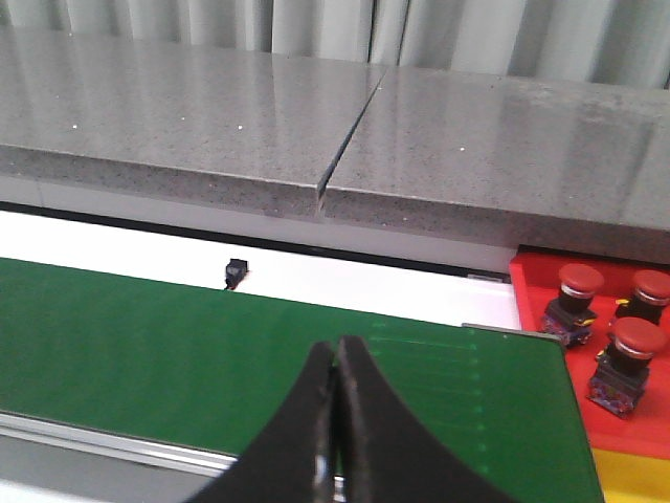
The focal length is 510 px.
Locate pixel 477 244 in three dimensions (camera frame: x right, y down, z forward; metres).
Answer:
(0.162, 0.006, 0.572)

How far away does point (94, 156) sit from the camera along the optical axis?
596 millimetres

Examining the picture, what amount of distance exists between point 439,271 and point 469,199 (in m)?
0.098

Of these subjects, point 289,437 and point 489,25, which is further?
point 489,25

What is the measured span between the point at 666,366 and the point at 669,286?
79 mm

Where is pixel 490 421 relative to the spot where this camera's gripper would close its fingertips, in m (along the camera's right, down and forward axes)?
(0.099, 0.085, 0.216)

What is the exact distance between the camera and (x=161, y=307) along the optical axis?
16.22 inches

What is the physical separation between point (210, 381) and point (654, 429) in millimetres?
350

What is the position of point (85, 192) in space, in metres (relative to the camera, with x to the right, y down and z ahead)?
(-0.304, -0.058, 0.640)

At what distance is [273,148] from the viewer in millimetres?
644

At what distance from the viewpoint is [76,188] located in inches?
25.19

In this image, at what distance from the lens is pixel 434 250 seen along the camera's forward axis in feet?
1.930

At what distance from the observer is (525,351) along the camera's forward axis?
1.273ft

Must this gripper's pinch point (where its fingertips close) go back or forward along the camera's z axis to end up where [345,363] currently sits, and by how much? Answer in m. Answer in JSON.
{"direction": "back", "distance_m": 0.018}

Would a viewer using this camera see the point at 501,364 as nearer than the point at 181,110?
Yes

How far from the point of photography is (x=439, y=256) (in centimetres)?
59.1

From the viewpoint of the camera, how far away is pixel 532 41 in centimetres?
104.8

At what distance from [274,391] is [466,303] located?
0.274 meters

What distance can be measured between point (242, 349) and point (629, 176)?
0.511 m

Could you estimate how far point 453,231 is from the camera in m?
0.552

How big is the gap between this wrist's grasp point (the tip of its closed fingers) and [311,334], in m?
0.279

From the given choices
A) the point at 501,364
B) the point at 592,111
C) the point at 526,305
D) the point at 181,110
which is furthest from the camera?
the point at 592,111

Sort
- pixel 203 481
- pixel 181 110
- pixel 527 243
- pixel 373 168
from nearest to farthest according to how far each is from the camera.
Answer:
pixel 203 481 < pixel 527 243 < pixel 373 168 < pixel 181 110

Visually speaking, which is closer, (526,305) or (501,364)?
(501,364)

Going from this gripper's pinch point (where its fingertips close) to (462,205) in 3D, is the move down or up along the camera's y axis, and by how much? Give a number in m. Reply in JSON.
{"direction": "up", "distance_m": 0.067}

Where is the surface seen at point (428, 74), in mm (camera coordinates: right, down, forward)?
(190, -322, 1014)

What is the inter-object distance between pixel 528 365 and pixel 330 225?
0.283 meters
